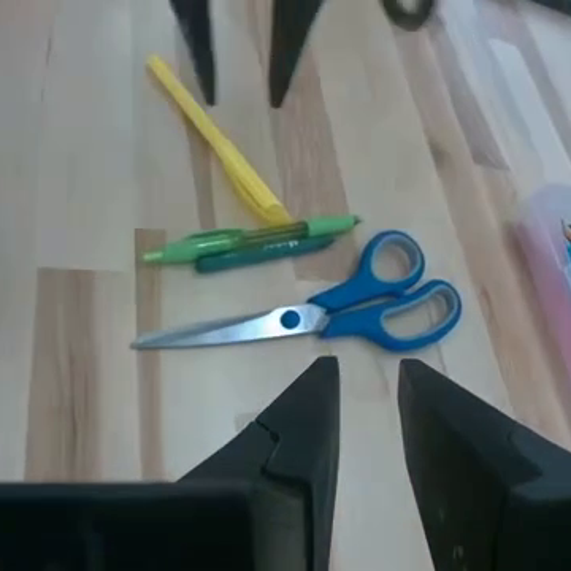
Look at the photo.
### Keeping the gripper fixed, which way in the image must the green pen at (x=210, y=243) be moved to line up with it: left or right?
Right

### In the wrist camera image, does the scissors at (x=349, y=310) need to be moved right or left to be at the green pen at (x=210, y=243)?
Left

